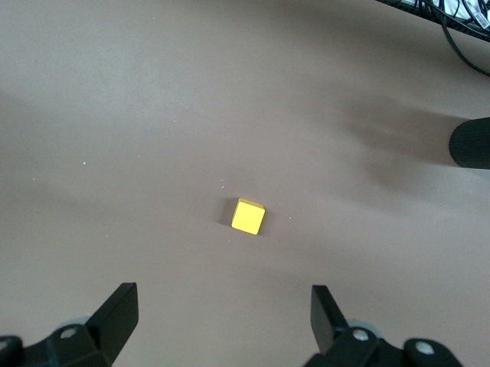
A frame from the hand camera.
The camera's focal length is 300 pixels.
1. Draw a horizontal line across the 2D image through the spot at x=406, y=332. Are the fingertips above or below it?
above
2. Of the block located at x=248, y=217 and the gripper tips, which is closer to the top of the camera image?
the block located at x=248, y=217
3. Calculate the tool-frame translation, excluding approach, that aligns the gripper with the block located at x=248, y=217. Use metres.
0.017 metres right, 0.043 metres down
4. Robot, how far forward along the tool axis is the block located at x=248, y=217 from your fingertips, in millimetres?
about 371 millimetres
